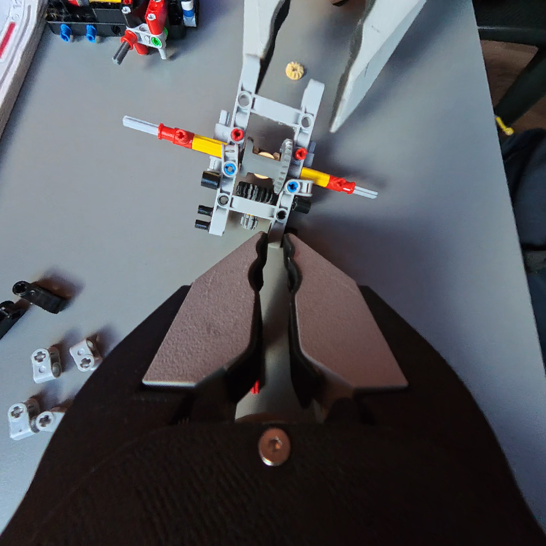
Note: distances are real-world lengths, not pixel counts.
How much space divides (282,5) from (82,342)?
18.2 centimetres

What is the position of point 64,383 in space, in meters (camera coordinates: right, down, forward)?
(-0.101, 0.053, 0.134)

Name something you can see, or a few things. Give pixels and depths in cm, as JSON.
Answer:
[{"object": "grey table", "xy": [96, 183], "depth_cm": 15.7}, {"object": "small grey-framed axle assembly", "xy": [261, 162], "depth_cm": 13.0}]

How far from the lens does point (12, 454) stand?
127 millimetres

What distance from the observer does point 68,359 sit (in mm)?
137

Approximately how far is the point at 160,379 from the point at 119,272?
0.335ft

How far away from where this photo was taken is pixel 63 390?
134 mm

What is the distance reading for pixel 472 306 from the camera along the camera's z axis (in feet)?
0.530

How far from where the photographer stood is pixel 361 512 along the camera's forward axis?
44 millimetres

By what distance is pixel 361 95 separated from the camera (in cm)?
13.3

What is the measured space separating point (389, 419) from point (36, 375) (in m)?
0.151

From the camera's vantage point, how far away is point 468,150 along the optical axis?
7.36 inches

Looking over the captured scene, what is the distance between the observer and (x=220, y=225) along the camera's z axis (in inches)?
5.63

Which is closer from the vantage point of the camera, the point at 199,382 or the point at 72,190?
the point at 199,382

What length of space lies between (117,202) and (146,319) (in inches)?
4.15

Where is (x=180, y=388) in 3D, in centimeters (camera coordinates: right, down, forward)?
(-2.2, 2.7, 6.5)

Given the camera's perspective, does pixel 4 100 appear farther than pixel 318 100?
Yes

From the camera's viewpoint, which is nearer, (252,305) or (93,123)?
(252,305)
